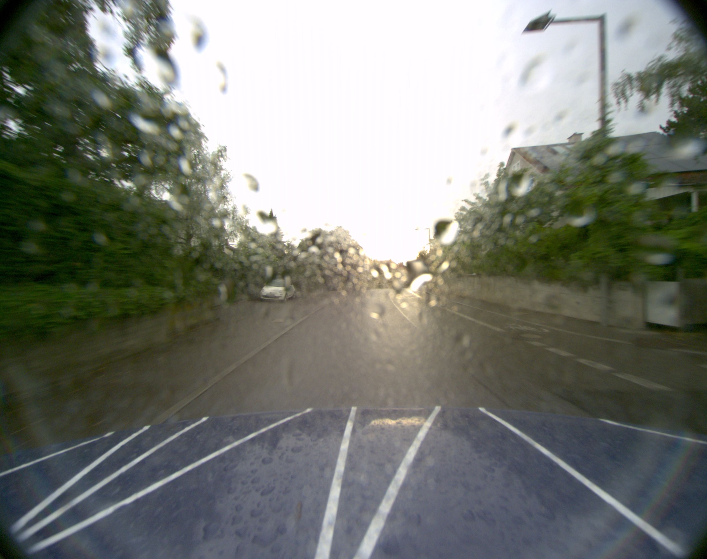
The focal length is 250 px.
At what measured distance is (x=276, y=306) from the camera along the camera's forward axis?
14.5 meters

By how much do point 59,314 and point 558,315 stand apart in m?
12.5

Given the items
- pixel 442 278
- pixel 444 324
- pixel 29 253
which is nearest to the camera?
pixel 29 253

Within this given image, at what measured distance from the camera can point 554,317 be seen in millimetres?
8769

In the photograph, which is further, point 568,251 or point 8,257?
point 568,251

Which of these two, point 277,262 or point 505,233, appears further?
point 277,262

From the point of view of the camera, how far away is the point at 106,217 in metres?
5.15

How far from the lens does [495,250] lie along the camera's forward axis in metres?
12.1

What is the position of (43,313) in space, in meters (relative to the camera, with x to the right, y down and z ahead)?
(-4.60, 0.46, 3.67)

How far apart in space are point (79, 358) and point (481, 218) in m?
14.0

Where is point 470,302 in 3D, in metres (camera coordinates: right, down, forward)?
(6.86, 1.17, 14.76)

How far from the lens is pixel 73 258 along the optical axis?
4645 millimetres

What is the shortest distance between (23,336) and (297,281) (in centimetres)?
1663

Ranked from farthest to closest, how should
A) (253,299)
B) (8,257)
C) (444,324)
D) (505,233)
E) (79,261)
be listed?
1. (253,299)
2. (505,233)
3. (444,324)
4. (79,261)
5. (8,257)

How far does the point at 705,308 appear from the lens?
209 inches

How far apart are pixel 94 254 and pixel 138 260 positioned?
99cm

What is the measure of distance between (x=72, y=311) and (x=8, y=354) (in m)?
0.84

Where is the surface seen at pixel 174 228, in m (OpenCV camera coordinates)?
(-5.08, -1.51, 6.99)

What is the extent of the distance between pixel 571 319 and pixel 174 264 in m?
12.8

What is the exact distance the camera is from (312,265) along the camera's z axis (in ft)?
69.8

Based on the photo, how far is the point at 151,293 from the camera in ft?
19.3

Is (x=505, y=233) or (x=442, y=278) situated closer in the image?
(x=505, y=233)

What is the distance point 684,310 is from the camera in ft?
17.6
